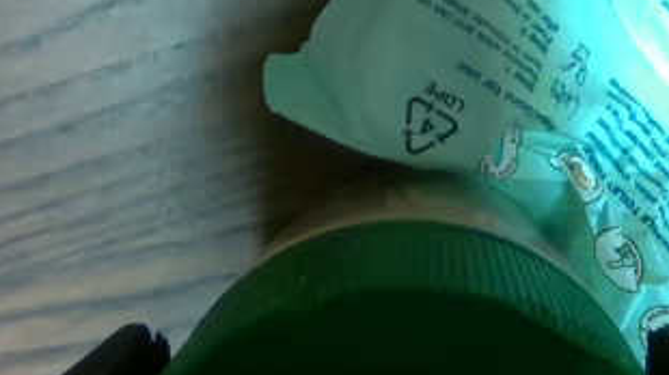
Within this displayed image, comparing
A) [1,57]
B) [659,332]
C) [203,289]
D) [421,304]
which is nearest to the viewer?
[421,304]

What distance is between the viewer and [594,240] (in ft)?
0.362

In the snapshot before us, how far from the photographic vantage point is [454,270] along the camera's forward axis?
68mm

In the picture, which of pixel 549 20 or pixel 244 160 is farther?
pixel 244 160

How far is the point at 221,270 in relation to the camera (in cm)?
16.0

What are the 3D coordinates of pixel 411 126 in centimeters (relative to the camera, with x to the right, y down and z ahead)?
(1.2, -1.0, 10.9)

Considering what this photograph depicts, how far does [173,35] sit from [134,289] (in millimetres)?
57

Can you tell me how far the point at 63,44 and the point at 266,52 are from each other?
3.9 centimetres

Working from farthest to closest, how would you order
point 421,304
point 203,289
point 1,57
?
1. point 203,289
2. point 1,57
3. point 421,304

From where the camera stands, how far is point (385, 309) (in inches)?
2.52

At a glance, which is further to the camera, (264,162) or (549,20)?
(264,162)

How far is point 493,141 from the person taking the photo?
108mm

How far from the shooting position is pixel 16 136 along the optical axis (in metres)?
0.147

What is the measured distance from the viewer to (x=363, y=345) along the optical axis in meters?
0.064

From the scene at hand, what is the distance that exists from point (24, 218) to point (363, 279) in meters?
0.110

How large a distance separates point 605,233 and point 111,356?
0.243 ft

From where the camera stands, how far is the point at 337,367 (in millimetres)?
65

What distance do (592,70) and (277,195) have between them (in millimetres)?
75

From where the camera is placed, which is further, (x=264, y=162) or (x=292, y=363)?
(x=264, y=162)

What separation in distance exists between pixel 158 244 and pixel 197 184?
1.6cm

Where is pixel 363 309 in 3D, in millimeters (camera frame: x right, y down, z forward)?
(3, 11, 64)

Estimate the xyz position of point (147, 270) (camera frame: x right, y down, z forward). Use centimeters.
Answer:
(-3.9, 1.7, 15.9)

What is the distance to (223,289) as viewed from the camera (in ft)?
0.529
